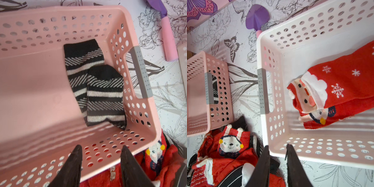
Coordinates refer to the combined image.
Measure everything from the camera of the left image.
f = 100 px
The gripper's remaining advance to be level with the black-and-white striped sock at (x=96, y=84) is 13.7 cm.
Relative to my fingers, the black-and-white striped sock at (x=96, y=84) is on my left.
